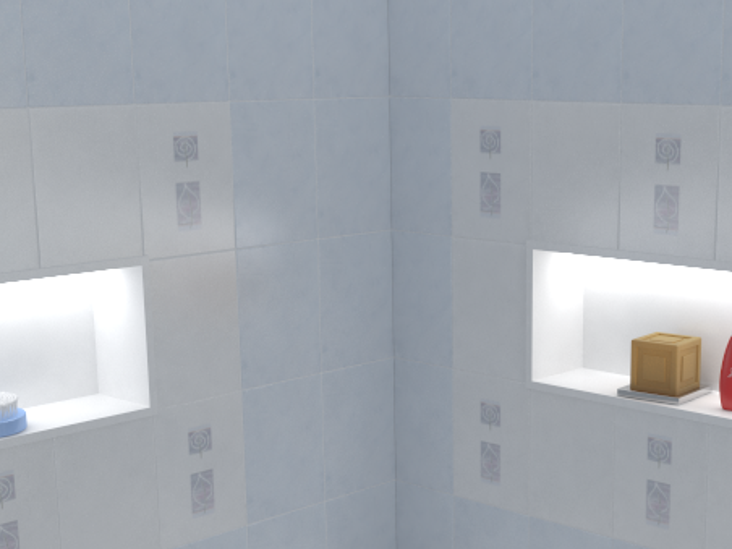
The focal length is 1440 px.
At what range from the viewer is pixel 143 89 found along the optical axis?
3145mm

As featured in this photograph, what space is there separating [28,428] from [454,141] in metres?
1.21

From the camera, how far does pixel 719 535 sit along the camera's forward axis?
307 centimetres

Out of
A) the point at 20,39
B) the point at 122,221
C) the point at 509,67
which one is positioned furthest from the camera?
the point at 509,67

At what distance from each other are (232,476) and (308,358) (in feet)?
1.15

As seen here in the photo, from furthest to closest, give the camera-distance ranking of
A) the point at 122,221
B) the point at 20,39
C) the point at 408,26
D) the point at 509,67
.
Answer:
the point at 408,26 → the point at 509,67 → the point at 122,221 → the point at 20,39

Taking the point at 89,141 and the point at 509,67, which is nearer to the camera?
the point at 89,141

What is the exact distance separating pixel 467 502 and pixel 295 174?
931 mm

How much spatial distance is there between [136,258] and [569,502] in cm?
115

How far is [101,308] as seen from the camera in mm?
3309

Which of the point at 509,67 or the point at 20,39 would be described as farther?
the point at 509,67

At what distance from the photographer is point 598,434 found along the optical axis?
10.8 feet

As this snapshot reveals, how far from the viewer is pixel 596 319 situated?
3.49 metres

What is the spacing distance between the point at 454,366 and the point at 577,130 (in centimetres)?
71

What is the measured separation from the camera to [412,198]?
3636 millimetres

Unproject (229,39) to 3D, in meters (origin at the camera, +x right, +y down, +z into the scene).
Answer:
(-0.30, -0.52, 3.29)

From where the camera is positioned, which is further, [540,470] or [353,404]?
[353,404]

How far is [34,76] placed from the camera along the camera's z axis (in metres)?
2.97

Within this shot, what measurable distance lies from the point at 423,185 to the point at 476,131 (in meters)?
0.23

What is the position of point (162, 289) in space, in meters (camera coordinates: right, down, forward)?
(-0.44, 0.03, 3.22)

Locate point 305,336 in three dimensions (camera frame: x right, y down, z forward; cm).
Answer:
(-15, 15, 353)

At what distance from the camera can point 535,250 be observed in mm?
3367

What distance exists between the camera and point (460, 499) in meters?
3.63
